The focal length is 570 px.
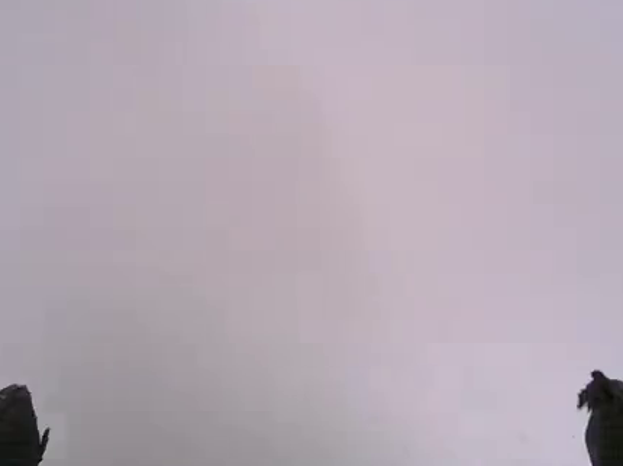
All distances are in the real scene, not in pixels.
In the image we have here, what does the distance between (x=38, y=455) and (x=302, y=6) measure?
21.5 cm

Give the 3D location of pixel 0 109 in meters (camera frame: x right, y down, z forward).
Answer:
(-0.130, -0.052, 0.232)

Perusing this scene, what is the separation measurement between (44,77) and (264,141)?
0.10m

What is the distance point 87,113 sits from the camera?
0.23m

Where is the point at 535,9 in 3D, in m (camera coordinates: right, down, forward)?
(0.103, -0.103, 0.255)

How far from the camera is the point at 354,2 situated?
255 mm

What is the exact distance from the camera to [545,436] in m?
0.19

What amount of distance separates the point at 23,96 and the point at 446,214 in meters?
0.18

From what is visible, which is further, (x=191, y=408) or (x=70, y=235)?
(x=70, y=235)

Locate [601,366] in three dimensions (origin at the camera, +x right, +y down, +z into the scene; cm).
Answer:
(10.1, 4.6, 19.7)

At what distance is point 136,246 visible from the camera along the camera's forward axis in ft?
0.69

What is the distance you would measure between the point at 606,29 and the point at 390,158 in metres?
0.12

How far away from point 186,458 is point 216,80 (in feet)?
0.48

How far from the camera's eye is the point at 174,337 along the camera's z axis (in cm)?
19.9

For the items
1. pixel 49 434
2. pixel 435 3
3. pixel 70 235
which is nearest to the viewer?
pixel 49 434

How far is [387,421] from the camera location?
190 millimetres

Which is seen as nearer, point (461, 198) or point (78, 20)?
point (461, 198)

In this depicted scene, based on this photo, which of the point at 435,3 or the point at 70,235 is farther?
the point at 435,3

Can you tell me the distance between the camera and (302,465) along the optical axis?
0.606 ft

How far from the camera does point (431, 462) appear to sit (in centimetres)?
18.5

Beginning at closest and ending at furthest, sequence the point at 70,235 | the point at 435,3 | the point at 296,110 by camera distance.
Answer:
the point at 70,235
the point at 296,110
the point at 435,3

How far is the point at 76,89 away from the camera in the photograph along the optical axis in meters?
0.24
